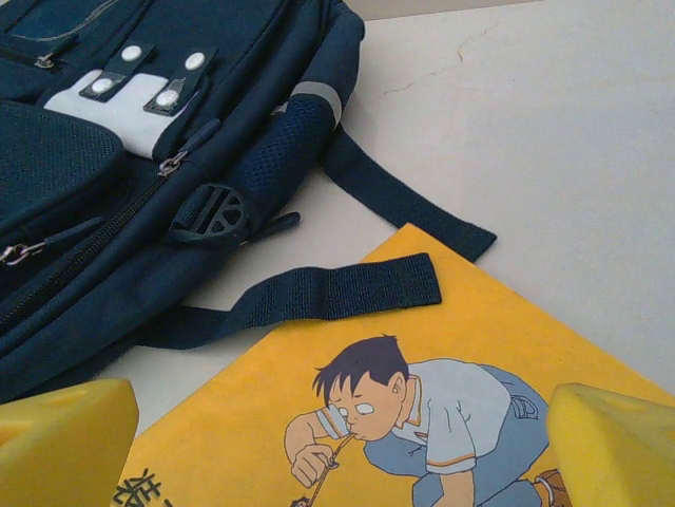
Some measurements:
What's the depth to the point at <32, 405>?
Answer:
7.7 cm
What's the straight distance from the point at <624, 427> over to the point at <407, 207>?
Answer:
15.6 cm
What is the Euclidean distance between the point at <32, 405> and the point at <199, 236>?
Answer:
11.5 cm
